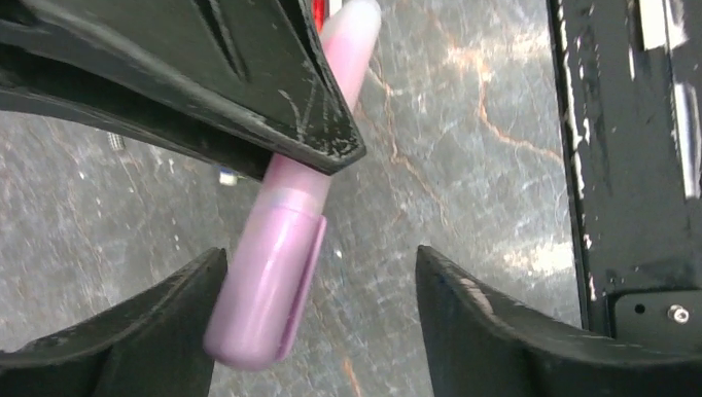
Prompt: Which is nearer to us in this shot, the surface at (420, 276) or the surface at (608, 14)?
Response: surface at (420, 276)

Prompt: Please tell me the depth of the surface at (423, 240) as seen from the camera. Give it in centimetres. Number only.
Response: 32.0

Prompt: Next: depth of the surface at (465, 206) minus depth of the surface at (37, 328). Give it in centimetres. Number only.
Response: -5.8

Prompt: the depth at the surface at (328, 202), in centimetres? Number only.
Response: 32.9

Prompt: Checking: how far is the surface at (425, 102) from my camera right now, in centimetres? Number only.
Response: 31.6

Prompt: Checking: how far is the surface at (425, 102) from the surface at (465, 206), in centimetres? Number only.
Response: 7.8

